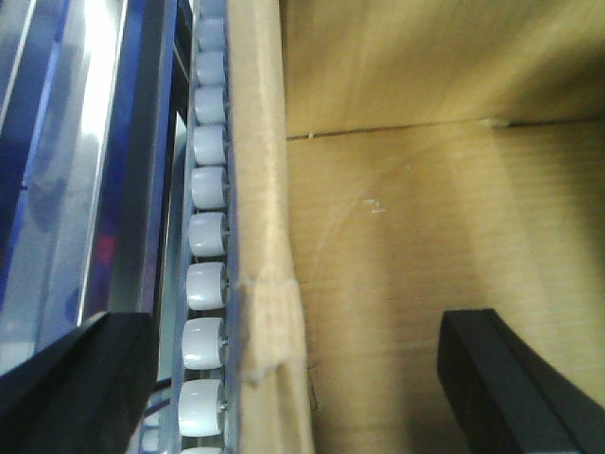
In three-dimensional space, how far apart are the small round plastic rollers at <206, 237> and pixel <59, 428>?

9.0 inches

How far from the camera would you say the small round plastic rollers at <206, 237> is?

11.9 inches

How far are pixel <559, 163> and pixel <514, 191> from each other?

1.6 inches

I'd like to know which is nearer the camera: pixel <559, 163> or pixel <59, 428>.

pixel <59, 428>

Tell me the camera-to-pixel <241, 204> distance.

4.0 inches

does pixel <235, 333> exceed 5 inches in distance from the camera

no

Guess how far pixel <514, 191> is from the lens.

12.3 inches

